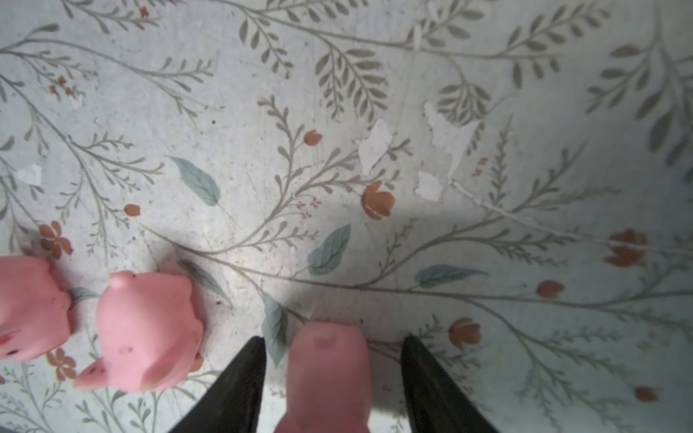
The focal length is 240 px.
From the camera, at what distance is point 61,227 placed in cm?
11.5

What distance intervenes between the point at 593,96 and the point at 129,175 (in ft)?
0.565

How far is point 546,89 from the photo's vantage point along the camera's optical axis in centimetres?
7.6

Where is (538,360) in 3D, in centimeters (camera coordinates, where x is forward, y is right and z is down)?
(8.8, 7.4, 5.1)

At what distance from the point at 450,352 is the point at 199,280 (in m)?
0.107

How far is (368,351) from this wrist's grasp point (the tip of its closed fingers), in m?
0.016

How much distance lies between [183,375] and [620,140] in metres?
0.175

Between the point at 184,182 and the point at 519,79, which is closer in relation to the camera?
the point at 519,79

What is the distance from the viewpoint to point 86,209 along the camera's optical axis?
0.112 m

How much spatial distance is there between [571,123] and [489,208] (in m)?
0.034

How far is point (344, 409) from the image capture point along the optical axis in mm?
81

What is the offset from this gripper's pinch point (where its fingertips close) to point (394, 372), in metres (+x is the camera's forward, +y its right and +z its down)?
(0.003, 0.025, 0.010)

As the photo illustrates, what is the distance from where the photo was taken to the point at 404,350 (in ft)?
0.297

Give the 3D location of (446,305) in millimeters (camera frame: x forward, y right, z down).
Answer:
(91, 42, 33)

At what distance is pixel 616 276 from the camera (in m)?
0.080

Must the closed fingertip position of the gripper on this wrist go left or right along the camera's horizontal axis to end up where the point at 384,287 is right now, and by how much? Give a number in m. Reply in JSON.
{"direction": "right", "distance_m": 0.020}

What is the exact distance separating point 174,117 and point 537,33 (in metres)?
0.131

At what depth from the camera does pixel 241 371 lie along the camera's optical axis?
7.5 cm

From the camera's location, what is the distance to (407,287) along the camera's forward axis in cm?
9.2

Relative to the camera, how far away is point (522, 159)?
0.080 m

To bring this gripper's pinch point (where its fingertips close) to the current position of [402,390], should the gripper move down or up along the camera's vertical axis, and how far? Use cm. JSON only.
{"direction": "down", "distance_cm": 1.8}

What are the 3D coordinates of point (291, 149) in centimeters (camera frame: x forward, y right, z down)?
(9.2, -1.6, -2.2)

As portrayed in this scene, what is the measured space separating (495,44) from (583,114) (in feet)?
0.112
